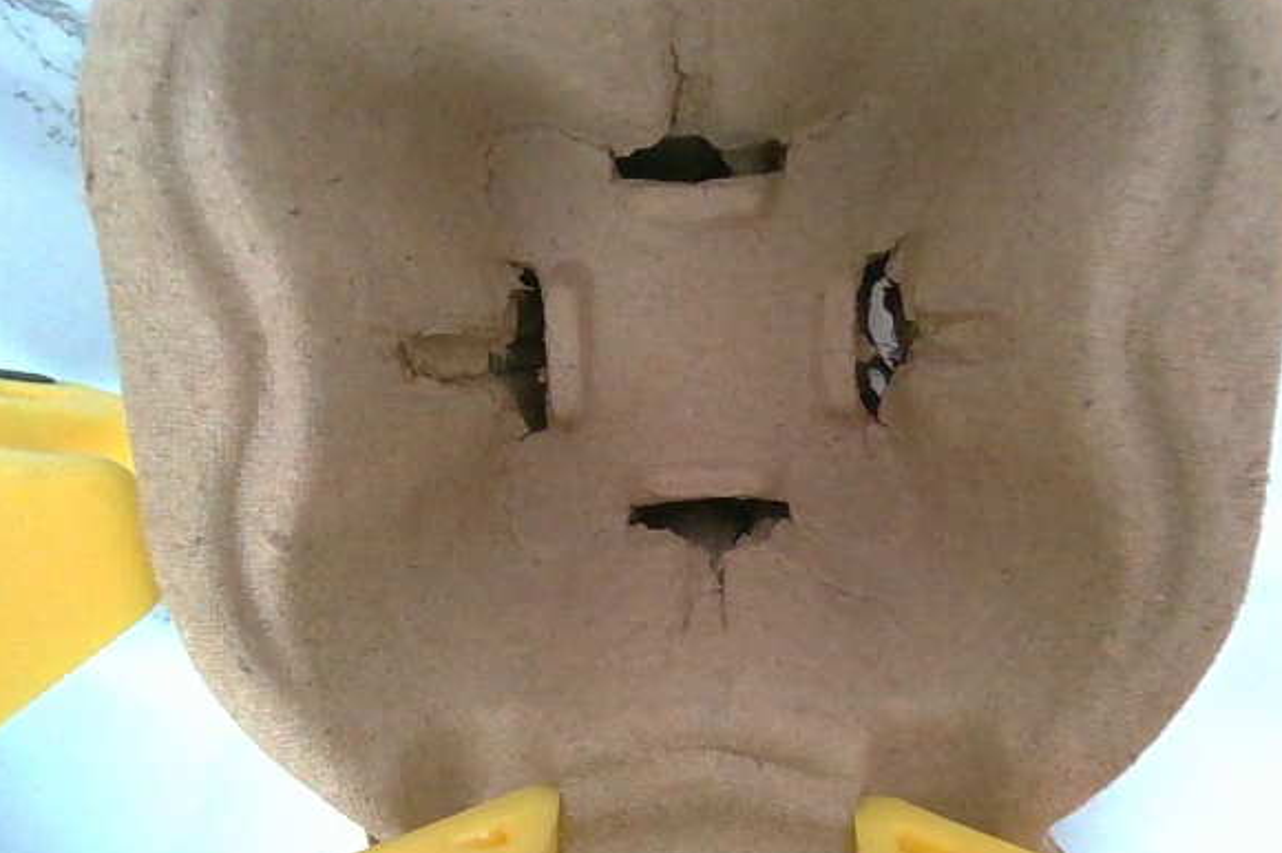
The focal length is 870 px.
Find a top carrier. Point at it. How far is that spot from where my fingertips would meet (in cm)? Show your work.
Where the fingertips would meet: at (705, 840), depth ≈ 9.3 cm
Top carrier: at (679, 365), depth ≈ 11.3 cm
Forward = object depth − fingertip depth = 11.3 − 9.3 = 2.0 cm
Right of the fingertips ≈ -0.3 cm
Down from the fingertips ≈ -5.4 cm
Total distance = √(forward² + right² + down²) = √(2.0² + (-0.3)² + (-5.4)²) = 5.8 cm
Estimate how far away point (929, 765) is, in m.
0.09
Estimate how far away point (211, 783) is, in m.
0.19
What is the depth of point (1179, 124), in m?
0.07
